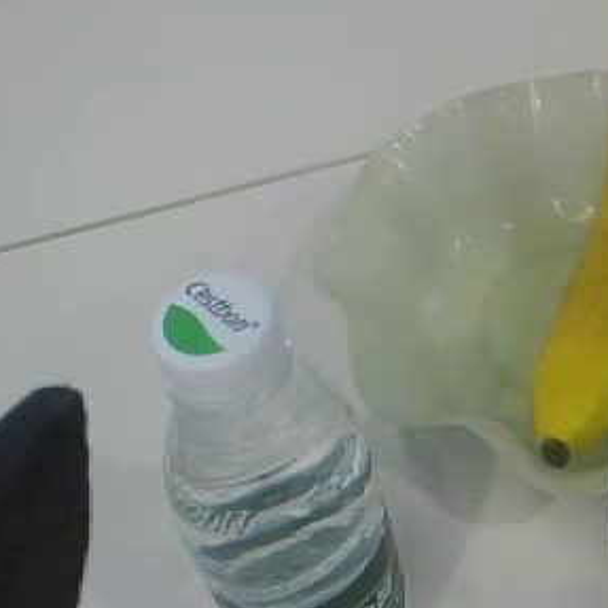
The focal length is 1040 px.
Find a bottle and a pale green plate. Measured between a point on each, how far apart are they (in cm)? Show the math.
Bottle: pixel (276, 503), depth ≈ 27.3 cm
Pale green plate: pixel (450, 248), depth ≈ 48.3 cm
Gap in the image plane ≈ 8.7 cm
Depth gap = 48.3 − 27.3 = 21.0 cm
Straight-line distance = √(gap in the image plane² + depth gap²) = √(8.7² + 21.0²) = 22.7 cm
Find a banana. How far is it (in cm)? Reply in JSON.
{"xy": [600, 340], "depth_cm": 39.8}
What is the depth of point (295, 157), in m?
0.569
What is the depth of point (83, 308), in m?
0.509
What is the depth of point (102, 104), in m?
0.633
